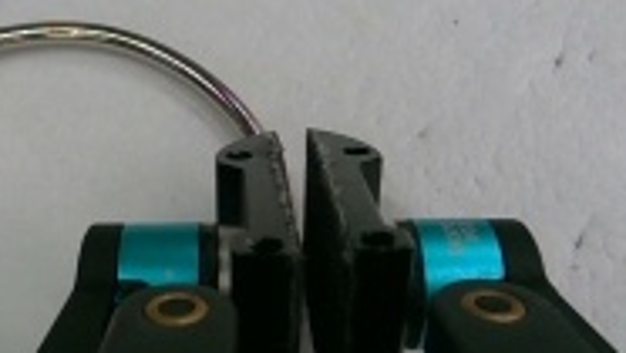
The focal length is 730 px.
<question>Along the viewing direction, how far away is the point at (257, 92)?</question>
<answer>4.9in.</answer>
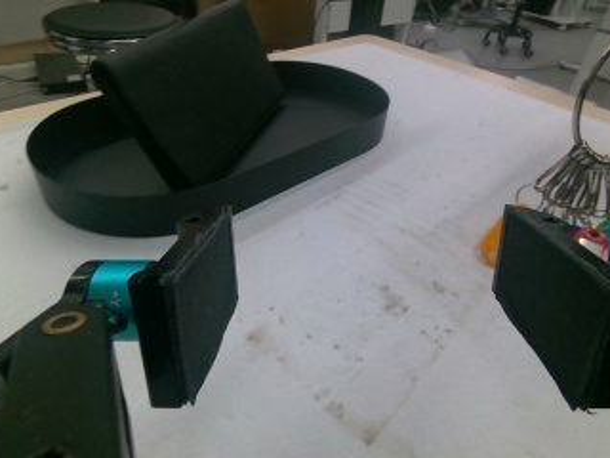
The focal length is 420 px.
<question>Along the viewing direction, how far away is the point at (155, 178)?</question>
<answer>11.8in.</answer>
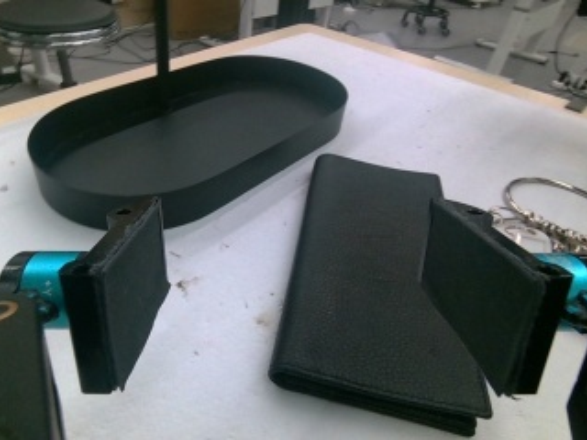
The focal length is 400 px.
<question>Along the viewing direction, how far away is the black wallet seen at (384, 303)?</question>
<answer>8.3in.</answer>
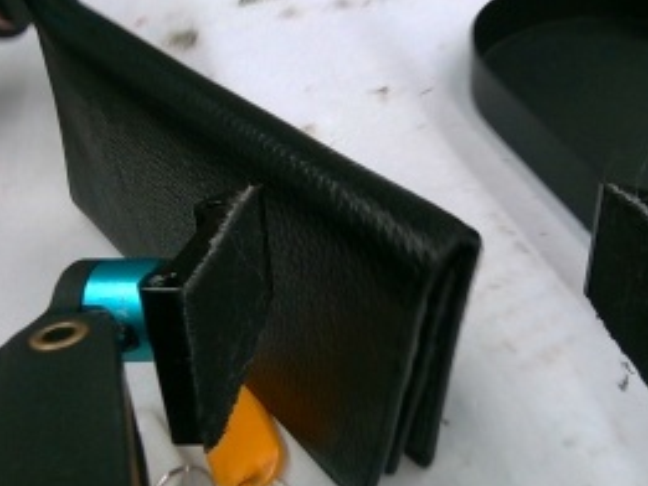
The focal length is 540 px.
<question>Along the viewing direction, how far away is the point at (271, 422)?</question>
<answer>6.8in.</answer>
